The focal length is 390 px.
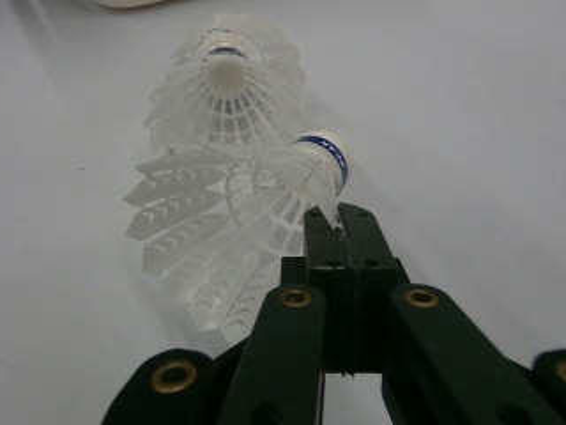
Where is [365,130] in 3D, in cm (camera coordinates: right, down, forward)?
(4.4, -4.4, 20.3)

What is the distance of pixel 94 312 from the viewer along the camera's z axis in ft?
0.468

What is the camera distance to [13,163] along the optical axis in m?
0.186

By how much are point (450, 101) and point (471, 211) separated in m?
0.081

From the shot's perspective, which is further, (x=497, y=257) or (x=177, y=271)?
(x=497, y=257)

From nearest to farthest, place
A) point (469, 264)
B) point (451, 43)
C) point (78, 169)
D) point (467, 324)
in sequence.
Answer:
point (467, 324)
point (469, 264)
point (78, 169)
point (451, 43)

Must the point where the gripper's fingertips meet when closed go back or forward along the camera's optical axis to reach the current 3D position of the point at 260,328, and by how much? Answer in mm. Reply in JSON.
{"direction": "back", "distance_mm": 48}

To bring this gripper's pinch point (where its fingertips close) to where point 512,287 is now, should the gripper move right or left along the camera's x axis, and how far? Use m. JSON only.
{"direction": "right", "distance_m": 0.077}

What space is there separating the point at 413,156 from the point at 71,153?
16.8cm

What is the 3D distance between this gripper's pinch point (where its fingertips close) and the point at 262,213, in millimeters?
30

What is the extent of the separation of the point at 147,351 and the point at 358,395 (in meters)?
0.073

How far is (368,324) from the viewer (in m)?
0.077

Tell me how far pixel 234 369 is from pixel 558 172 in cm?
19.9

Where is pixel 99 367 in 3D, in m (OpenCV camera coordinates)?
(-0.061, 0.052, 0.131)

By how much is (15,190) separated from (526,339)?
0.721ft

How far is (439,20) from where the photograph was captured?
10.92 inches

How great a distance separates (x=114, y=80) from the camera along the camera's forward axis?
22.5cm

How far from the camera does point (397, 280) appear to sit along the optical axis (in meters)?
0.078

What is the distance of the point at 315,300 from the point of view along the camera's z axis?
0.233ft

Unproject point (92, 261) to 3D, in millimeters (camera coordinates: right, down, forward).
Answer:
(-75, 19, 156)

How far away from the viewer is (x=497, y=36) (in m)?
0.266

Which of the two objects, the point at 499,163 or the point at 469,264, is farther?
the point at 499,163

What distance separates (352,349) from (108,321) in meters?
0.100

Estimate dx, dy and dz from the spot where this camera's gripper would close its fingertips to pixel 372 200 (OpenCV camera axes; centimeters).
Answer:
(2.6, -1.2, 6.3)

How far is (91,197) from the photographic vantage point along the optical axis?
0.174 metres

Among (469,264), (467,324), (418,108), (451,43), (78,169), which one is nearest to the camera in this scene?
(467,324)

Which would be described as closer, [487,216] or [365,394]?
[365,394]
